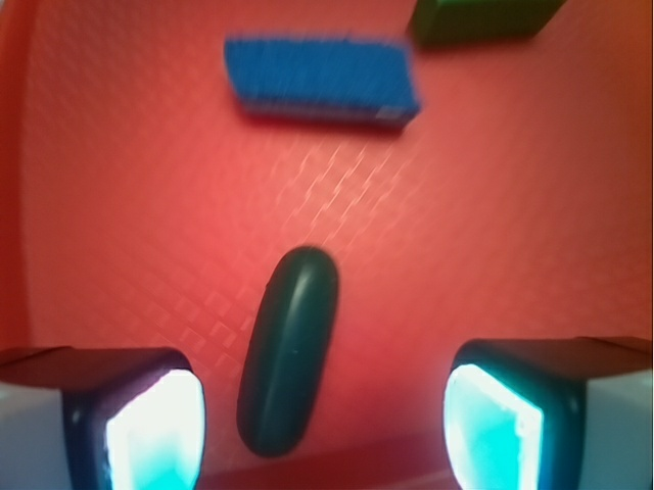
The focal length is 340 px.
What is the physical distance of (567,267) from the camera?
161 mm

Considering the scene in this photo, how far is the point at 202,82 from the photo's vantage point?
0.543ft

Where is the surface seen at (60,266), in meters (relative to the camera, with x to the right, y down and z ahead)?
(-0.118, 0.008, 0.152)

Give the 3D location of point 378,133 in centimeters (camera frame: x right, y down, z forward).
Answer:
(3.4, -5.8, 16.6)

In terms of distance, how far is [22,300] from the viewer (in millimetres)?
147

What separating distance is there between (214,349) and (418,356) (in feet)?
0.306

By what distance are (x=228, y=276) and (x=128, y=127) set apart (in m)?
0.090

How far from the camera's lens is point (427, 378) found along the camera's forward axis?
15.2 cm

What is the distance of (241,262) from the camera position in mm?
156

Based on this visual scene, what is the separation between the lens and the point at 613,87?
0.569 feet

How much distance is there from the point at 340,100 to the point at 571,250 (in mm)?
137

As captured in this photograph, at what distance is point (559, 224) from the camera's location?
0.164 metres

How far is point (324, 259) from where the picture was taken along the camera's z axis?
135mm

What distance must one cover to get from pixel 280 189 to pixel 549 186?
13.7cm

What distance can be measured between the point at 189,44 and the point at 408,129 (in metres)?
0.120

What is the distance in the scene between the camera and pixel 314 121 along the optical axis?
0.542ft

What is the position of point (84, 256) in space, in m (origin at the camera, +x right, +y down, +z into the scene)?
(-0.106, 0.003, 0.153)

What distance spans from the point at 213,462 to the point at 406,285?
11.8 centimetres
